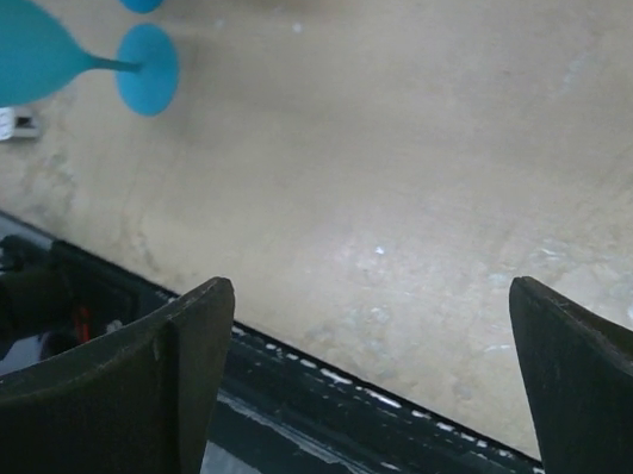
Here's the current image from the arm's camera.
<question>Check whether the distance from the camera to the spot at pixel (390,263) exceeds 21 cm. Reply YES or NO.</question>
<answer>YES</answer>
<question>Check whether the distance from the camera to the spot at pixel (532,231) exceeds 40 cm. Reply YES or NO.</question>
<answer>NO</answer>
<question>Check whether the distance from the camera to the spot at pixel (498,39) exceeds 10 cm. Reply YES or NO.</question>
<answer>YES</answer>
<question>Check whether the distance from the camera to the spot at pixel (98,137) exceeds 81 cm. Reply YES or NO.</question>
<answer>NO</answer>
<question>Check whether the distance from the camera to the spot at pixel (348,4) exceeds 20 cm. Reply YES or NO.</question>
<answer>YES</answer>
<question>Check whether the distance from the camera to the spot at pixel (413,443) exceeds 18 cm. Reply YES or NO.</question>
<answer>YES</answer>
